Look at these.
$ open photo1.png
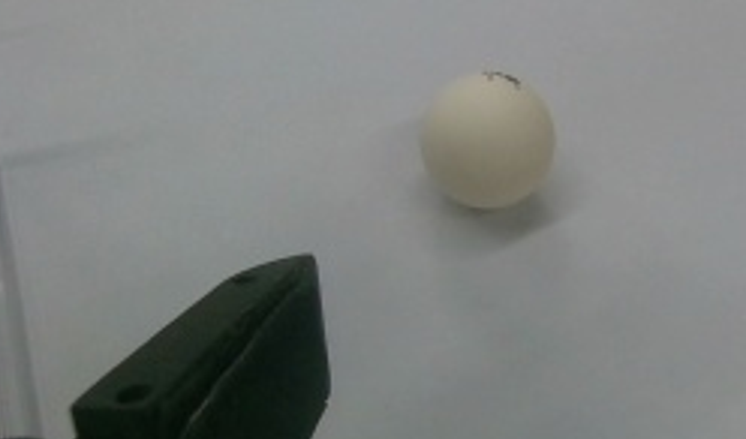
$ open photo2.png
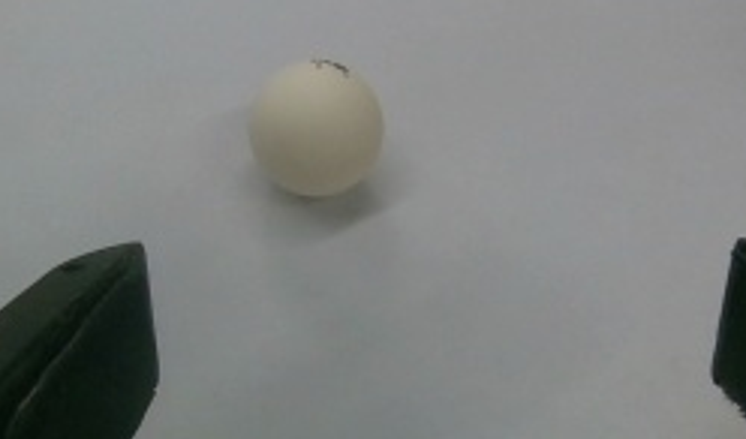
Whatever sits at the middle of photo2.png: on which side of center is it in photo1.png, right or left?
Right.
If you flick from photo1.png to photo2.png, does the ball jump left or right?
Left.
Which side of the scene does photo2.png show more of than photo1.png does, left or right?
Right.
